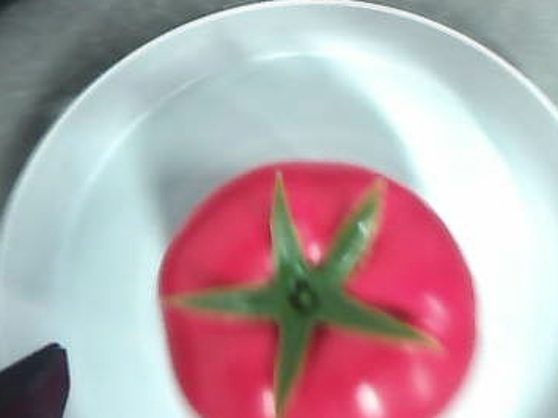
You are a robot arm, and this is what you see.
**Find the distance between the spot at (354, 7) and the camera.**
7.9 inches

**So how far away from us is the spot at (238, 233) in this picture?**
6.8 inches

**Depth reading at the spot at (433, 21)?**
8.5 inches

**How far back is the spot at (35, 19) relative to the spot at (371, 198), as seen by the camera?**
2.1 inches

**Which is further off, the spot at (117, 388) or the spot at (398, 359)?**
The spot at (117, 388)

